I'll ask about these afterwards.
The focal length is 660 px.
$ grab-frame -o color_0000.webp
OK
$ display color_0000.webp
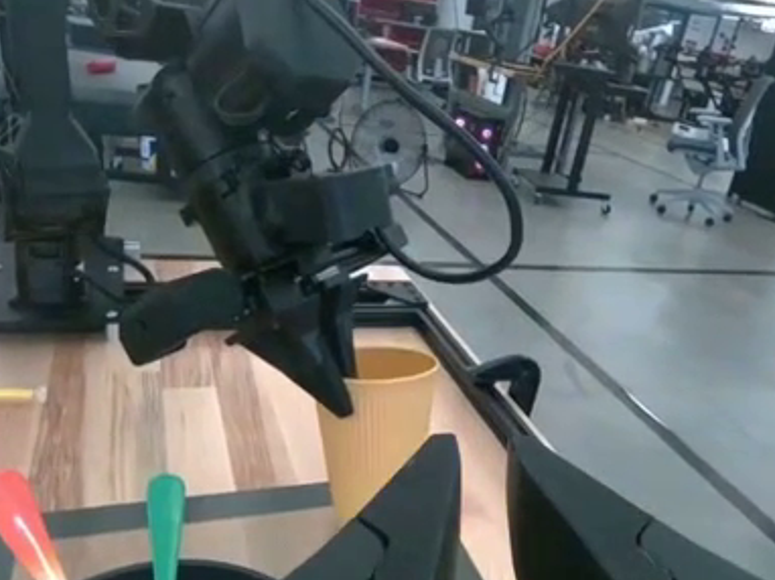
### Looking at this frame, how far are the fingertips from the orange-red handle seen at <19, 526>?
248 mm

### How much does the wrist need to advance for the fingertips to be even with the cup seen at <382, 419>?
244 mm

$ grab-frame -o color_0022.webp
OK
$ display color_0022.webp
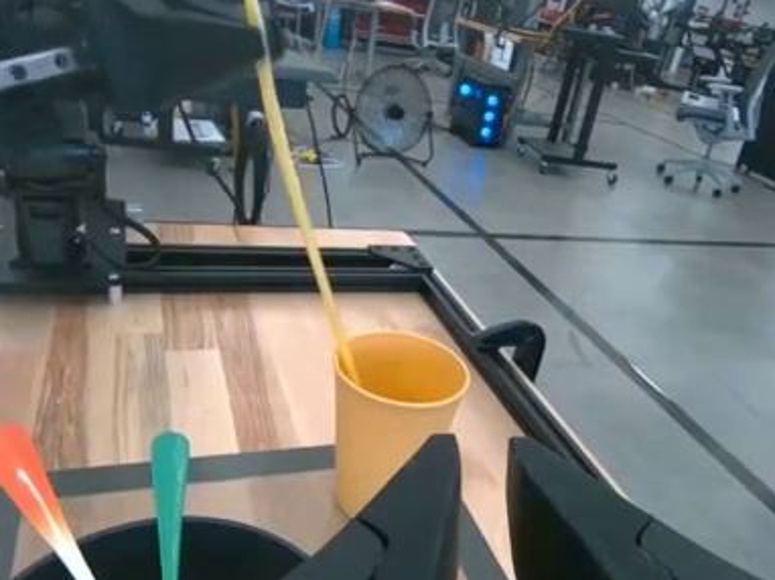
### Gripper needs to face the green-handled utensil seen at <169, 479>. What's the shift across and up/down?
Left 125 mm; down 104 mm

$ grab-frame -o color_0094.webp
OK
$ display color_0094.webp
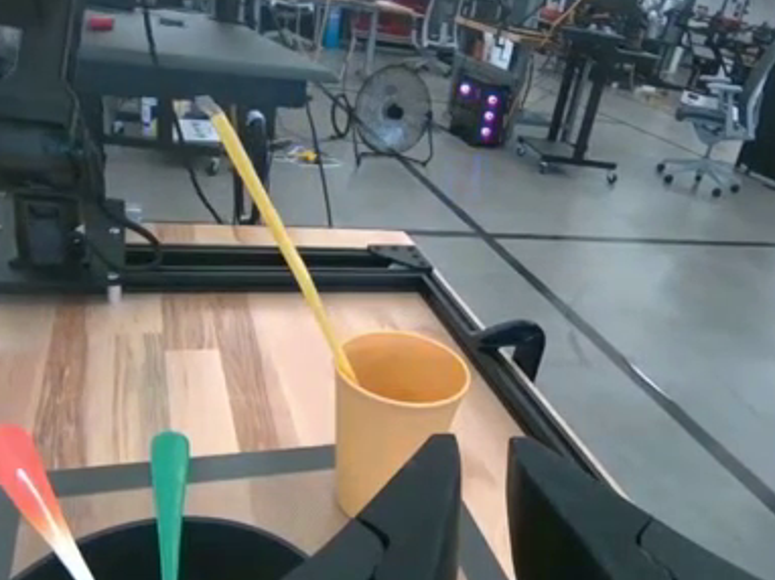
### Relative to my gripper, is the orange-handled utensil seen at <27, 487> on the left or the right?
Left

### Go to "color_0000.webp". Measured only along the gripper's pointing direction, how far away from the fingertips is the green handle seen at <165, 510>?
159 mm

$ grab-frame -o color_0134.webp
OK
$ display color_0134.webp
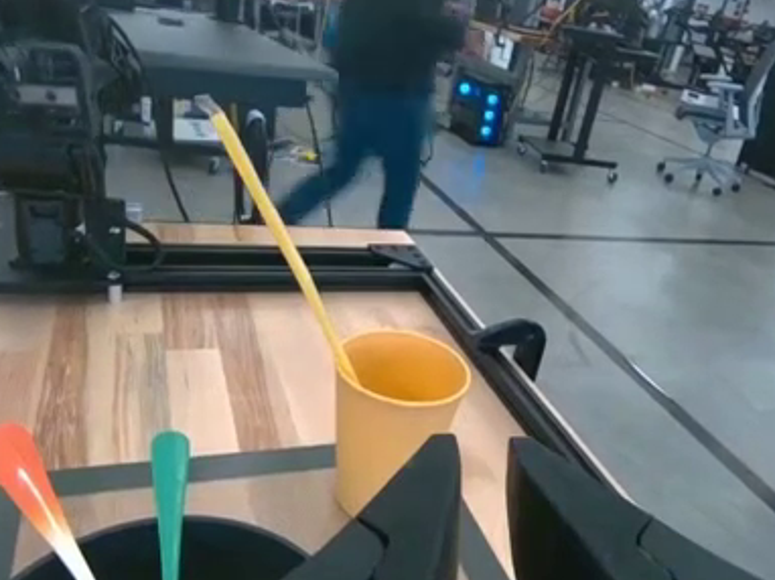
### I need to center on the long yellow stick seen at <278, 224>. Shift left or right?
Left

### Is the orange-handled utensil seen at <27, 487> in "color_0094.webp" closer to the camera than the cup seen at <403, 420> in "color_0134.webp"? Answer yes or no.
Yes

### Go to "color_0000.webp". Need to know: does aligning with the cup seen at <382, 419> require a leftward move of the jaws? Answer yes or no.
Yes

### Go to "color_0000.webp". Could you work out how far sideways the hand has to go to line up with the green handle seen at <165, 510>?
Left 128 mm

